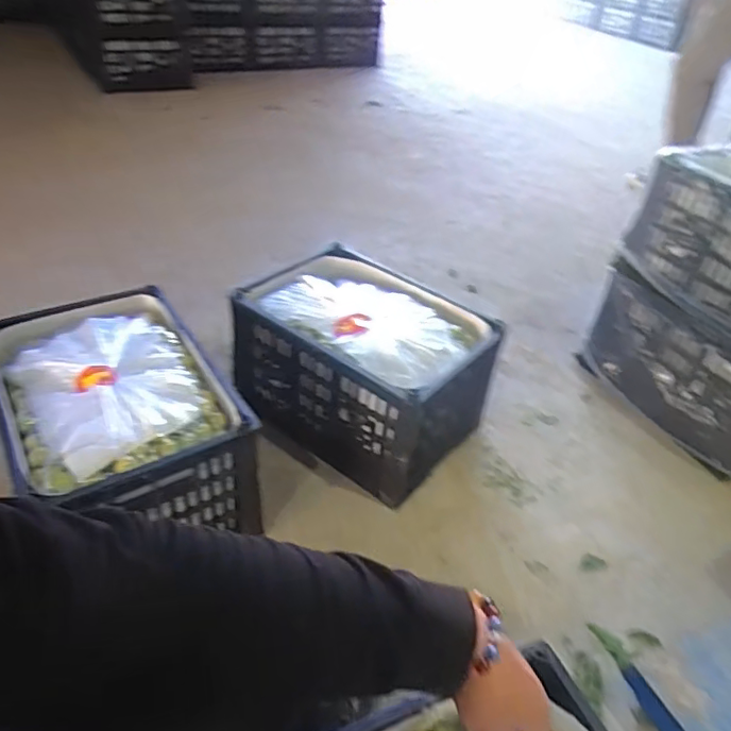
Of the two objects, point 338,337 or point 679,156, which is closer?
point 338,337

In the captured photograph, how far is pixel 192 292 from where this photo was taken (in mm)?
1840

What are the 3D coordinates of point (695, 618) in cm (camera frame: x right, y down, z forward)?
(58.4, 44.9, 107.5)

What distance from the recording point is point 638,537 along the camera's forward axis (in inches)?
48.27

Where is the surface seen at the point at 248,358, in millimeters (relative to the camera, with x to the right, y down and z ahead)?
(-266, -16, 1375)

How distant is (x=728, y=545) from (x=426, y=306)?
2.582ft

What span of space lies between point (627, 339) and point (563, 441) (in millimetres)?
318

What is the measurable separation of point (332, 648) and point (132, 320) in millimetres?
951

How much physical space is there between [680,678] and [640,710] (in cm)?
9.2

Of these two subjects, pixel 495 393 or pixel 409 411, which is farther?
pixel 495 393

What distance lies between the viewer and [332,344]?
1201 millimetres

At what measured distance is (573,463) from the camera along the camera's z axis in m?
1.379

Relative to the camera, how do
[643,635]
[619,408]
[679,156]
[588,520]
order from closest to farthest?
1. [643,635]
2. [588,520]
3. [679,156]
4. [619,408]

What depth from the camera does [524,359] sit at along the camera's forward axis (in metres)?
1.668

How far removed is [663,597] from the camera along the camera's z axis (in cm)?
111.5

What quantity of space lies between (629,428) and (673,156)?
650 millimetres

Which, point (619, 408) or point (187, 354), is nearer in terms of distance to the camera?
point (187, 354)

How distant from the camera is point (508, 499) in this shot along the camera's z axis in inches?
49.83

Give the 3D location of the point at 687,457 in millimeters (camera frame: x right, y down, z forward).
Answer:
(767, 219, 1443)

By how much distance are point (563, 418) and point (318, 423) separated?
2.083ft

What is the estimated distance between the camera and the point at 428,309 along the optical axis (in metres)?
1.327

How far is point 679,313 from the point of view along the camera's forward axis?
1.398 meters

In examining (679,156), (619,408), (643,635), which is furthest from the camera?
(619,408)
